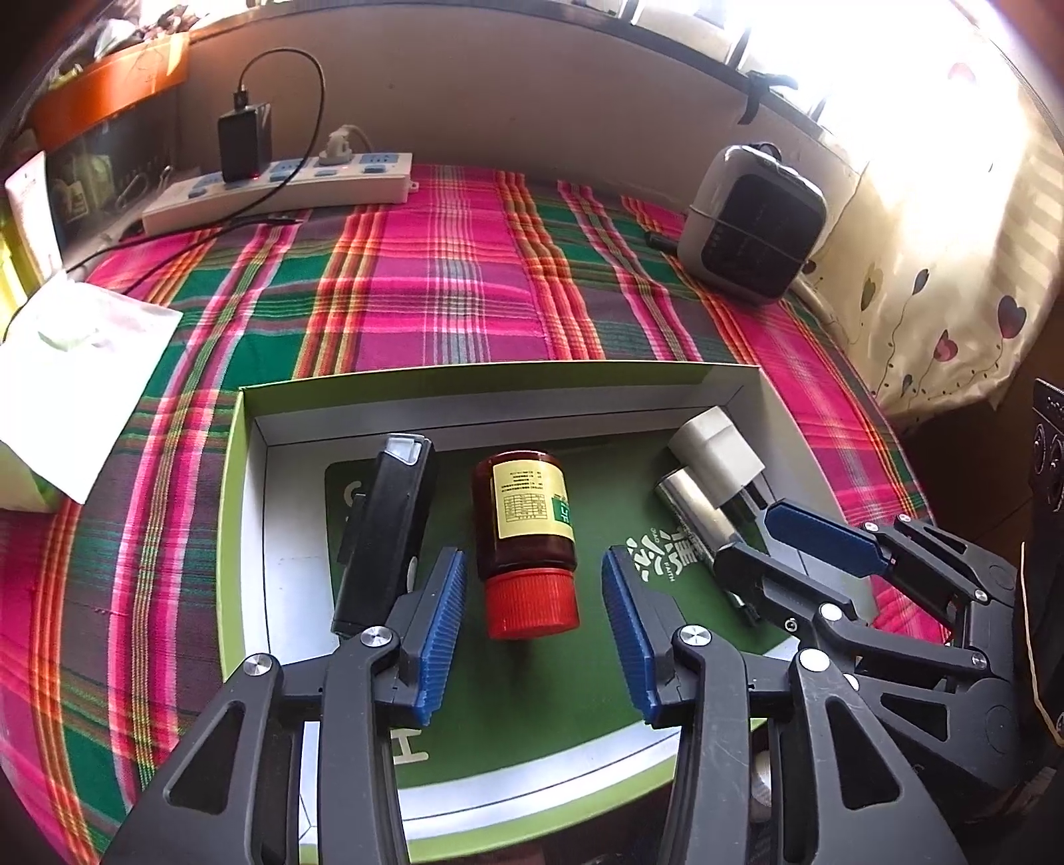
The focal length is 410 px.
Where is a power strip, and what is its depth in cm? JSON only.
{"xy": [374, 178], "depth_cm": 25.1}
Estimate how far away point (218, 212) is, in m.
0.22
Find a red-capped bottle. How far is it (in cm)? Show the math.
Location: (526, 551)
Endpoints: (476, 549), (572, 539)
Size in the image = √((572 − 476)² + (549 − 539)²) = 97 px
True size ≈ 2.9 cm
Distance = focal length × true size / size in the image = 410 × 2.9 / 97 = 12.3 cm
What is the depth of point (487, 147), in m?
0.37
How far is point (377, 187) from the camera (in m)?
0.26
